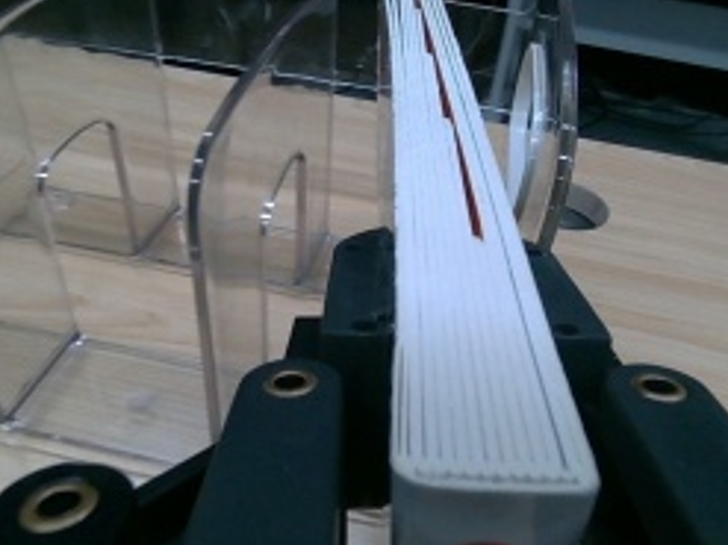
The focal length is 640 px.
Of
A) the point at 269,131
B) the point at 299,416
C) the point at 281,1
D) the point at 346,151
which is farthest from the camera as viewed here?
the point at 346,151

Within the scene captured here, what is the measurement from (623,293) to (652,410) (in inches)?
9.99

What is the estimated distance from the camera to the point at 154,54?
10.74 inches

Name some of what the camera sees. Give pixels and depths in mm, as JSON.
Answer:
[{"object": "book", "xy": [470, 296], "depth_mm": 79}]

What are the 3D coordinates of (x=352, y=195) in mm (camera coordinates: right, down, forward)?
(-6, -42, 353)

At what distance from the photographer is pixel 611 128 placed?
1.864 metres

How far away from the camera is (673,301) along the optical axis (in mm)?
301

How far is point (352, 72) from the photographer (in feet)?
0.867

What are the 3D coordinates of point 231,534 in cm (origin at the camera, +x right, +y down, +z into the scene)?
(-1.1, 2.2, 5.4)

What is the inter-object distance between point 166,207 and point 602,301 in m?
0.212

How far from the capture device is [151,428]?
23.2cm

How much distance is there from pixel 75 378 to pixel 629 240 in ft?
0.899

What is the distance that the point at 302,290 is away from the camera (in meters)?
0.292

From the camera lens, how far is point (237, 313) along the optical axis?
0.631 feet

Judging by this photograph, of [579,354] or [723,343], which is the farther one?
[723,343]

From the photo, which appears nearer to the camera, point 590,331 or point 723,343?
point 590,331

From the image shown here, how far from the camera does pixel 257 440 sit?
6.5cm

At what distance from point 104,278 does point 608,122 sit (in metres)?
1.873
